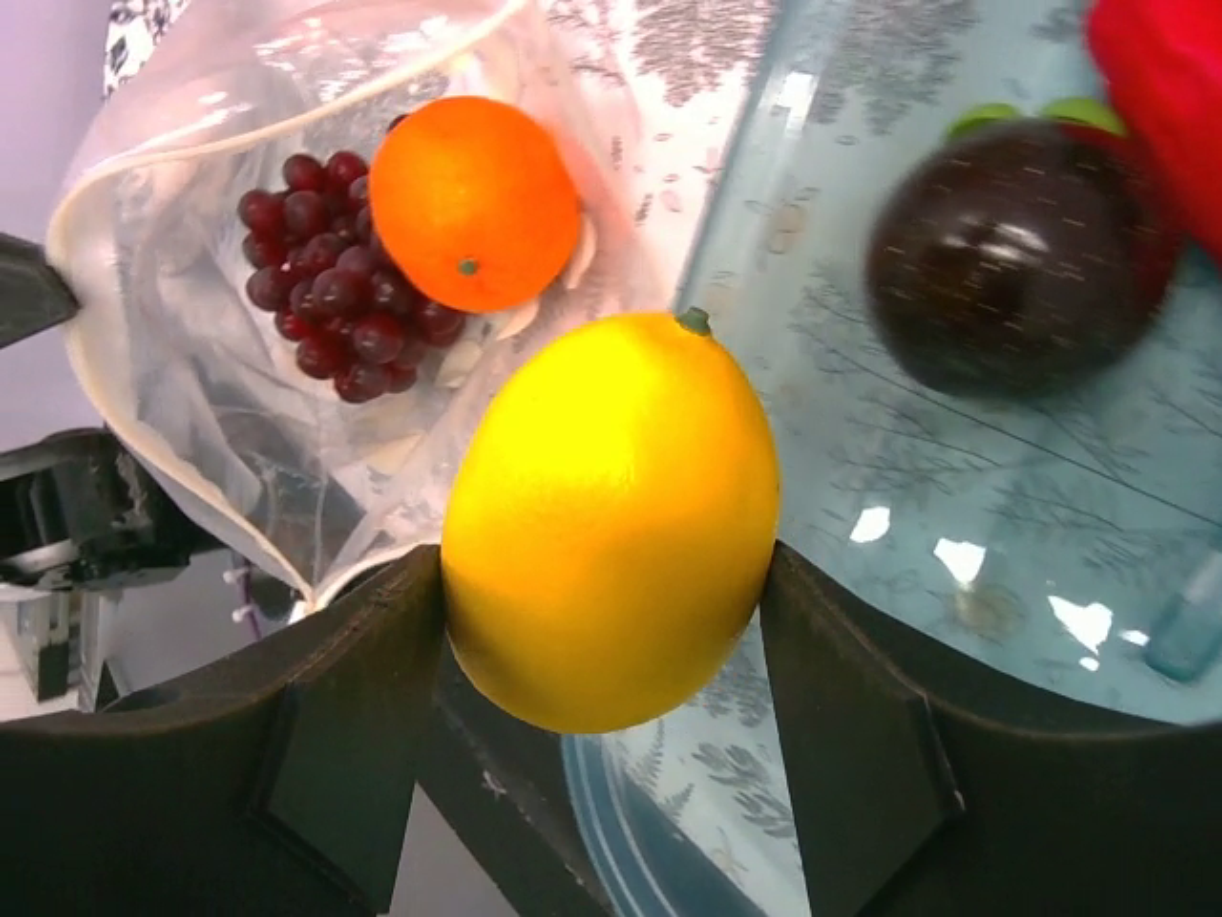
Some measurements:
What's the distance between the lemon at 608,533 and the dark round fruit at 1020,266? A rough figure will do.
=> About 10 cm.
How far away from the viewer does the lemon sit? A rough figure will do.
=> About 12 cm.
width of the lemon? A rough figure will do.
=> About 6 cm.
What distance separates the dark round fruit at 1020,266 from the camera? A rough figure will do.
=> About 15 cm.
